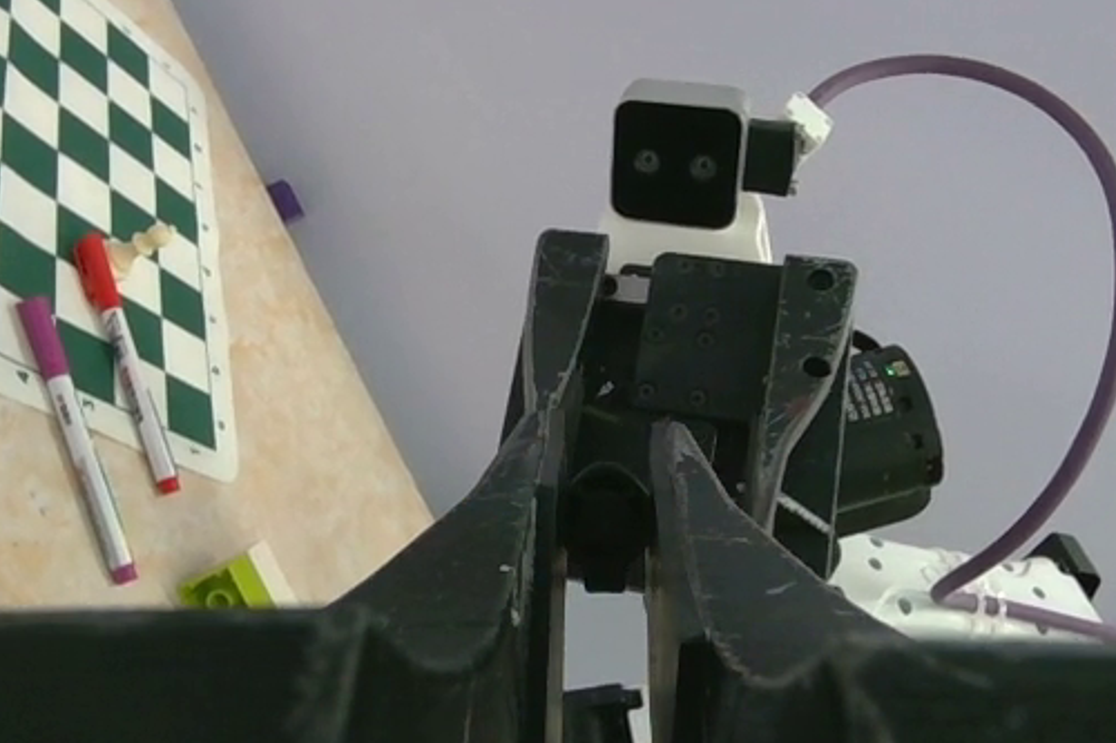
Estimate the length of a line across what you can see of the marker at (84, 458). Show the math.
Actual span ≈ 13.8 cm
Edges: (31, 300), (125, 581)
Apparent span = √((125 - 31)² + (581 - 300)²) = 296 px
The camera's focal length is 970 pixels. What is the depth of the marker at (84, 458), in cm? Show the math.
Distance from the camera = focal length · actual span / apparent span = 970 · 13.8 / 296 = 45.2 cm
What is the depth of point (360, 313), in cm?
83.2
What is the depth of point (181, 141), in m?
0.662
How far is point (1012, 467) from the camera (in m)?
0.800
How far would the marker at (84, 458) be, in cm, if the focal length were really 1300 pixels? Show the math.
Distance from the camera = focal length · actual span / apparent span = 1300 · 13.8 / 296 = 60.6 cm
